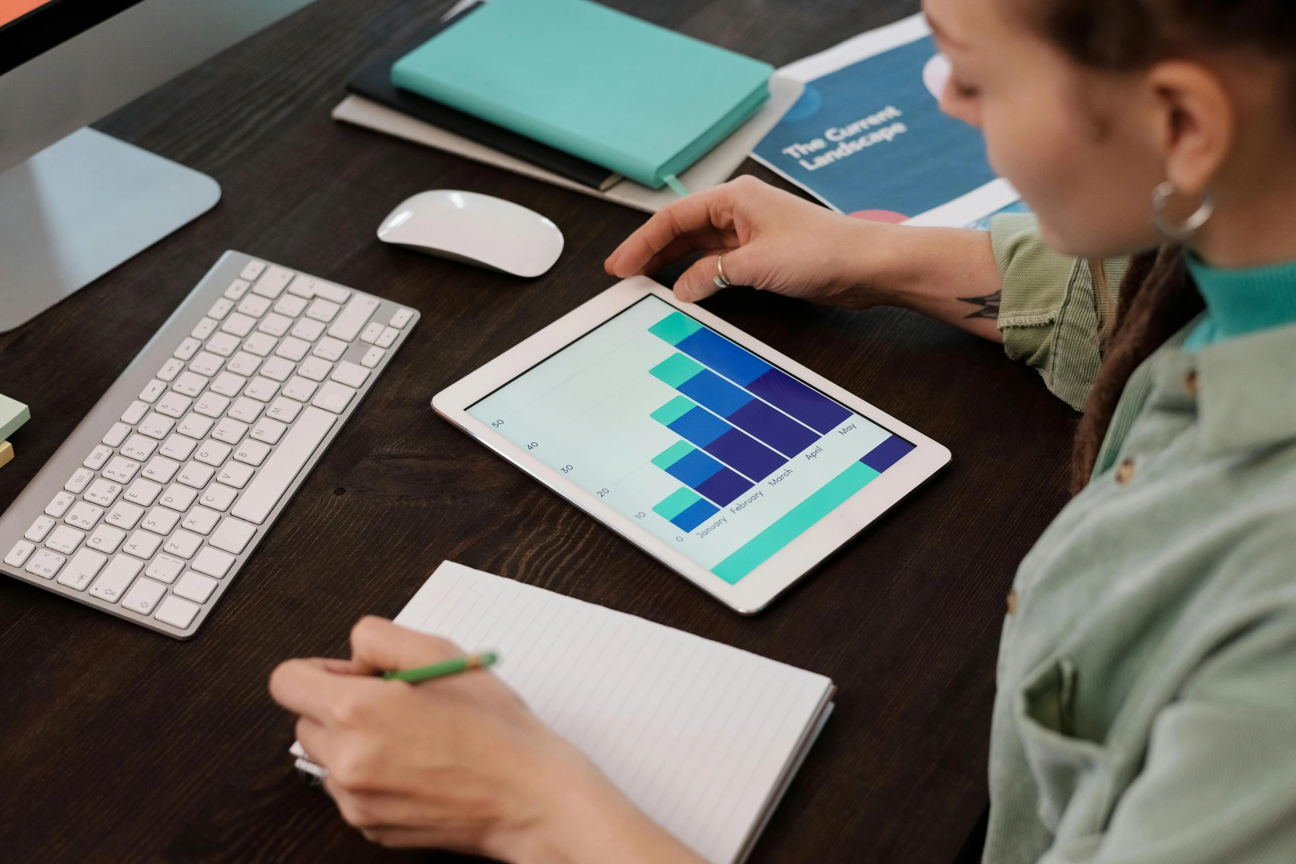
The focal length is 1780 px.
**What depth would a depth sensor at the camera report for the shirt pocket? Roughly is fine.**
0.86 meters.

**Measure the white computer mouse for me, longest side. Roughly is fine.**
0.12 meters.

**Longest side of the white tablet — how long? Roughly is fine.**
0.26 meters.

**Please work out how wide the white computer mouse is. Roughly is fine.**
0.05 meters.

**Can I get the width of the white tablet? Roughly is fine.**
0.14 meters.

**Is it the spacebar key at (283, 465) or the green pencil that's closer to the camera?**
The green pencil.

